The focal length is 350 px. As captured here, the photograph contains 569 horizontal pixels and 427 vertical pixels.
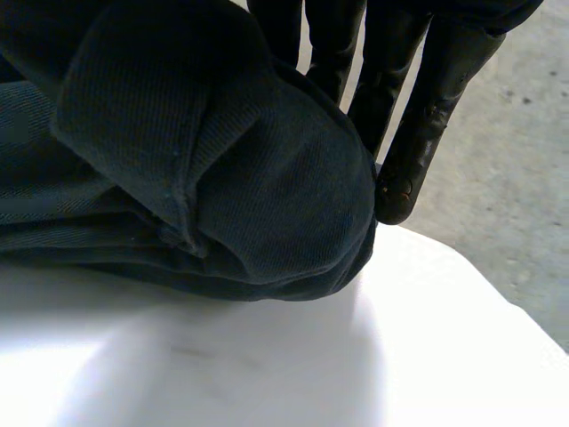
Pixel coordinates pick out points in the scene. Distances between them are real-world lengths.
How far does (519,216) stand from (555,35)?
225 mm

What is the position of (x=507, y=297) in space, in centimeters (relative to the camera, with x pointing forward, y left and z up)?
(50.0, -32.5, -12.5)

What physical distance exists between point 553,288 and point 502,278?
0.225 ft

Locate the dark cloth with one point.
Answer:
(223, 169)

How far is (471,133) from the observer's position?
0.46 metres

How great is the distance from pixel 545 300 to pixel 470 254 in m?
0.12

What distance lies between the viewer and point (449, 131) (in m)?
0.46

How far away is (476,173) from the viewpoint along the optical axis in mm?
466

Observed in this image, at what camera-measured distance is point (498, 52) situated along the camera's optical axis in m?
0.43

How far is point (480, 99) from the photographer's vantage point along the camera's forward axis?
444mm

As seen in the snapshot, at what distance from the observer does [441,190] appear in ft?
1.57

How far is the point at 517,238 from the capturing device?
18.83 inches

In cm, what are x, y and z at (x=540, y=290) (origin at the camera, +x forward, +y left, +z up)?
(49.0, -36.7, -11.3)

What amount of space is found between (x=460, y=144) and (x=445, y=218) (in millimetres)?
102

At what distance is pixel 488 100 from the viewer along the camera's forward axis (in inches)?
17.44
